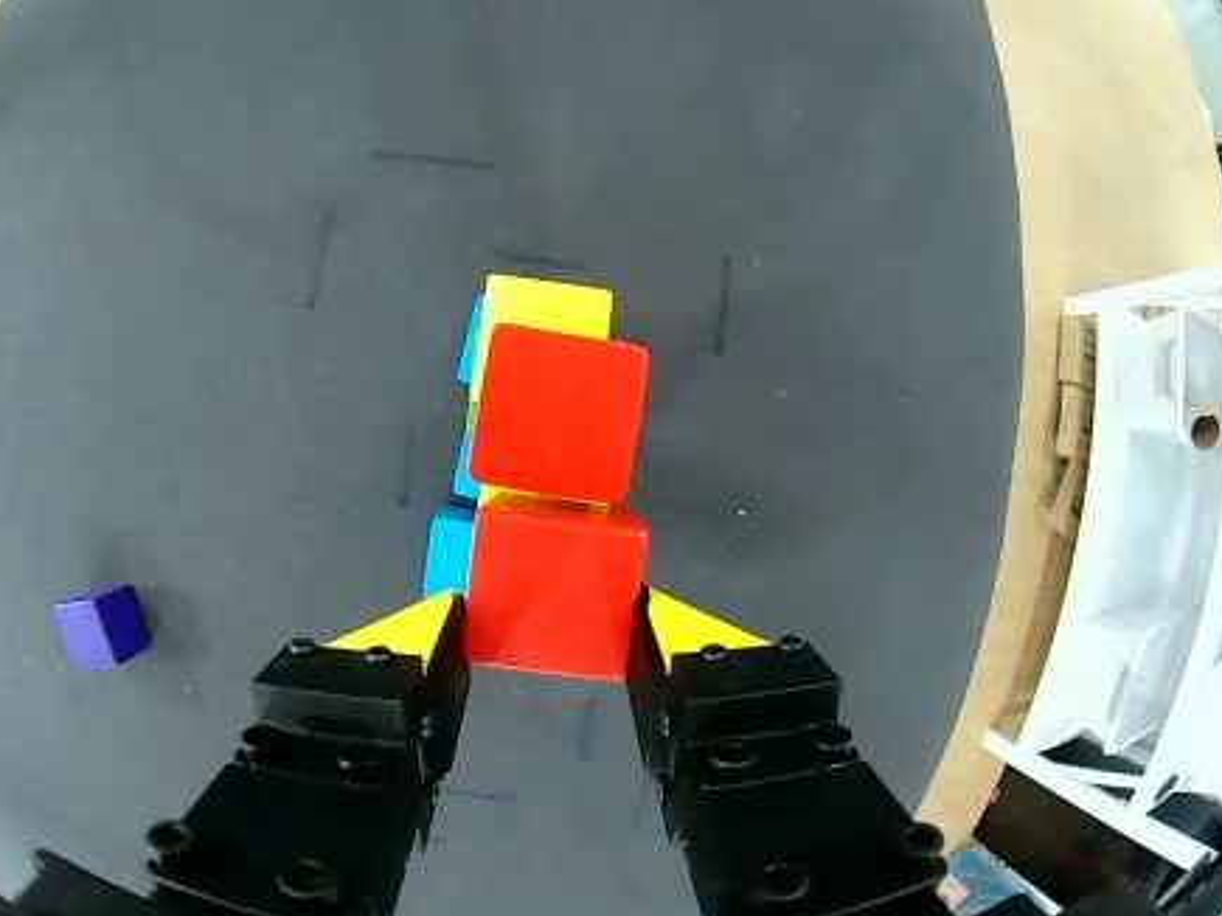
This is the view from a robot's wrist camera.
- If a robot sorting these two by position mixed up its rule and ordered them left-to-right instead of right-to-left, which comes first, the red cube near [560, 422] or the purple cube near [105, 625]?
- The purple cube.
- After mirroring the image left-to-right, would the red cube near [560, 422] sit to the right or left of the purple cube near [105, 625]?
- Left.
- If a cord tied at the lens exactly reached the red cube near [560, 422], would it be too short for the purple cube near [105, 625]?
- Yes.
